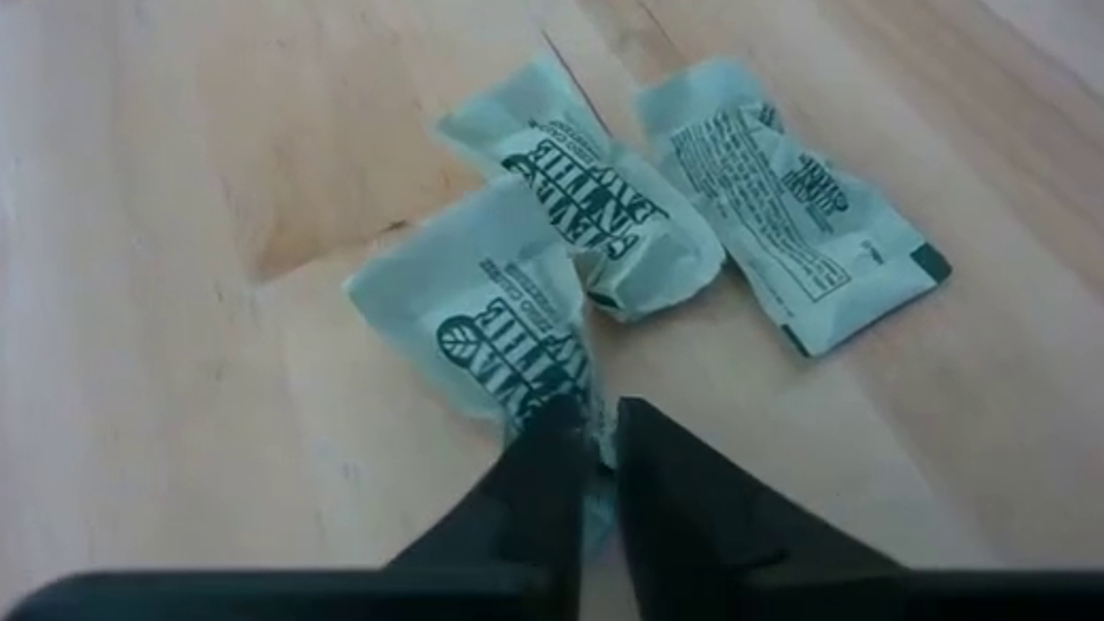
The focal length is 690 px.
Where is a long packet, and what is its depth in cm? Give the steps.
Location: (469, 297)
Edges: (447, 396), (582, 299)
Size in the image = √((582 − 447)² + (396 − 299)²) = 166 px
Physical size ≈ 2.7 cm
Depth = focal length × physical size / size in the image = 690 × 2.7 / 166 = 11.2 cm
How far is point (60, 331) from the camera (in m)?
0.13
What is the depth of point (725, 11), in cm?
15.2
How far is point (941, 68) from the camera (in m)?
0.14
